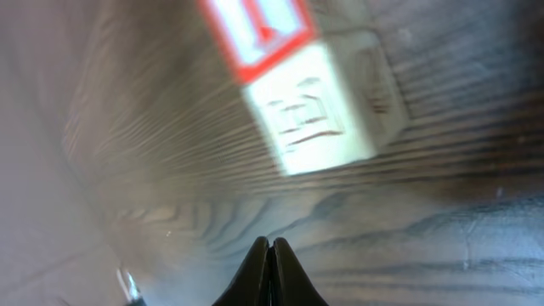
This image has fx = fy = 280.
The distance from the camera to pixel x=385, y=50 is 8.2 centimetres.
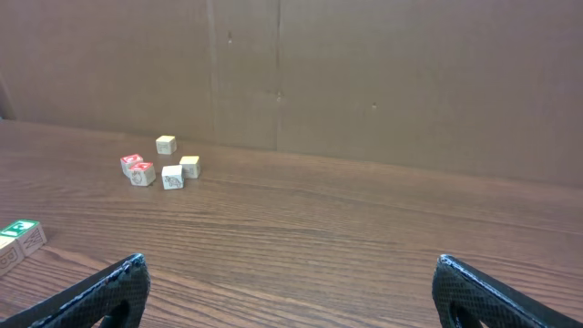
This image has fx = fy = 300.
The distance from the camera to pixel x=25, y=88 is 78.6 centimetres.
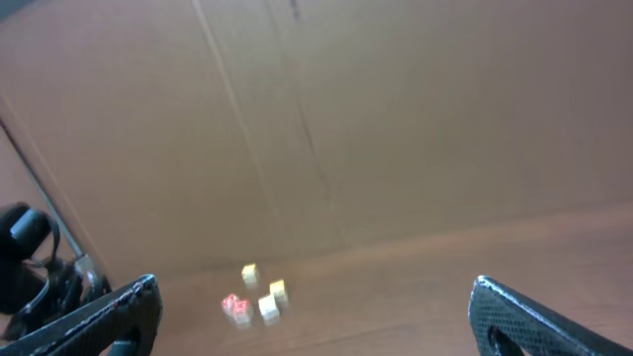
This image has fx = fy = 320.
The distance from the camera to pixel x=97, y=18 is 71.0 centimetres.
